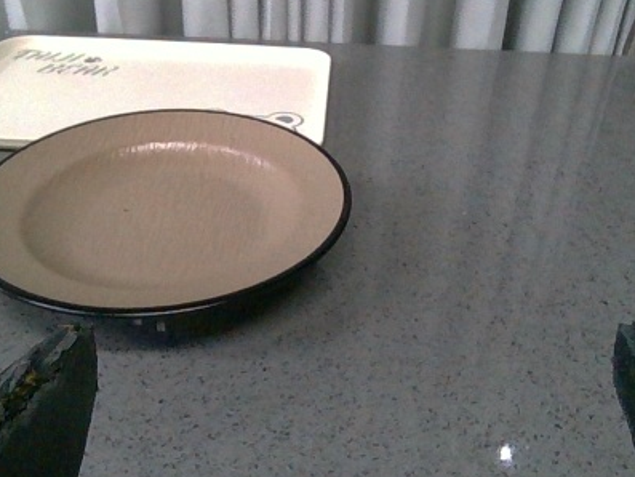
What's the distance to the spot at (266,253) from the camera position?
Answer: 36.0 cm
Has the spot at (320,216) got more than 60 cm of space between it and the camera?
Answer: no
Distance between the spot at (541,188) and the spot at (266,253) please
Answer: 24.5 cm
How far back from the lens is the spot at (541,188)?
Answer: 49.3 cm
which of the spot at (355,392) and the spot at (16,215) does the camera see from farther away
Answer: the spot at (16,215)
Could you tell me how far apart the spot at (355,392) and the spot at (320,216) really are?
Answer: 10.3 cm
